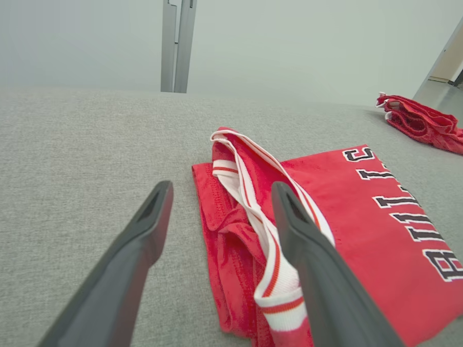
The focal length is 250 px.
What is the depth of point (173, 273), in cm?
17.1
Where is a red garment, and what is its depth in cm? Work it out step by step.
Location: (425, 124)
Opposite edges: (424, 143), (436, 110)
Span in pixels = sqrt((436 - 424)^2 + (143 - 110)^2) = 35 px
Real span ≈ 5.9 cm
Depth = focal length * real span / span in pixels = 250 * 5.9 / 35 = 42.1 cm
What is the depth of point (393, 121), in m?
0.473
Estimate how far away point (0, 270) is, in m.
0.150
